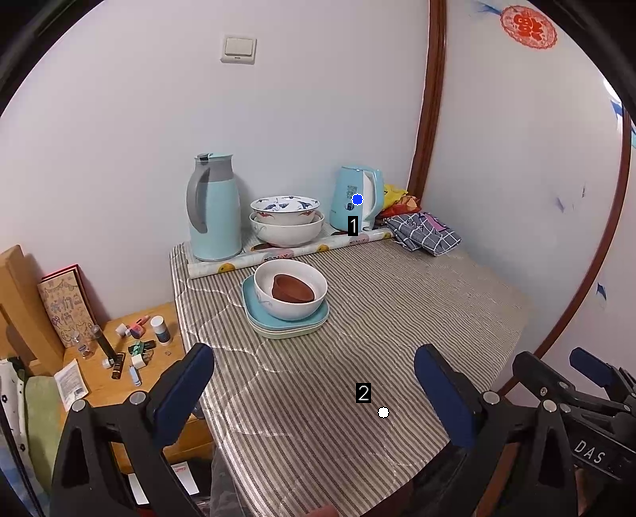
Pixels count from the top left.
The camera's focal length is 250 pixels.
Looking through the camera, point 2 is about 29 centimeters away.
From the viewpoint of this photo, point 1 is 68 centimeters away.
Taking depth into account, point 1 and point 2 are 57 centimeters apart.
